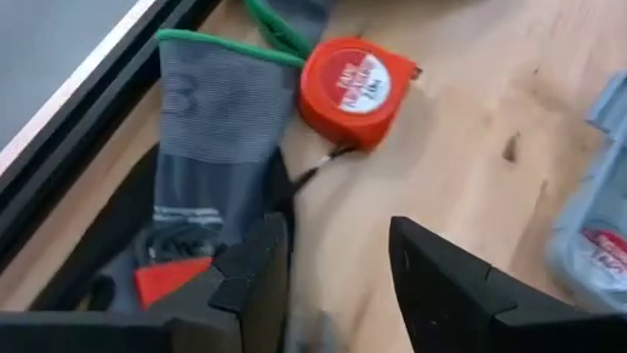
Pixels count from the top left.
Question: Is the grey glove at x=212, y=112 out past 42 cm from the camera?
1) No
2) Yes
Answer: 1

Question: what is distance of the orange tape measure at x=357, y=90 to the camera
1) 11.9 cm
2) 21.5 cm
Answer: 2

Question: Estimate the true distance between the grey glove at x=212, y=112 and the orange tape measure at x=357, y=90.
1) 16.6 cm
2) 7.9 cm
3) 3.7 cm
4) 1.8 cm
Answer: 2

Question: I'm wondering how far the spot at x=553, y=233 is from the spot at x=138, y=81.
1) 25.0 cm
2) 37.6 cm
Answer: 1

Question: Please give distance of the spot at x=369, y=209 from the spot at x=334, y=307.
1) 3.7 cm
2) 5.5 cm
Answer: 2

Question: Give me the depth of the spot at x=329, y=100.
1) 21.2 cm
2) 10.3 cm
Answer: 1

